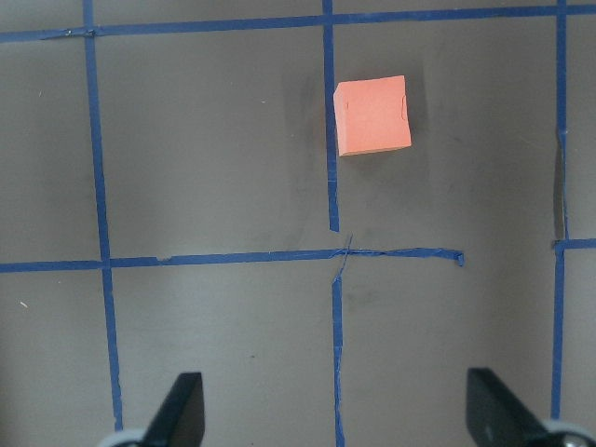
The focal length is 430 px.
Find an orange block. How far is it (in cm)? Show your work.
Location: (371, 107)
Opposite edges: (368, 81), (375, 151)
Span in pixels = sqrt((375 - 368)^2 + (151 - 81)^2) = 70 px
Physical span: about 6.4 cm
Depth = focal length * physical span / span in pixels = 430 * 6.4 / 70 = 39.3 cm
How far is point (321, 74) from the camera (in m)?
0.439
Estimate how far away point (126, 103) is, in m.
0.441
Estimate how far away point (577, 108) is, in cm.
44.0
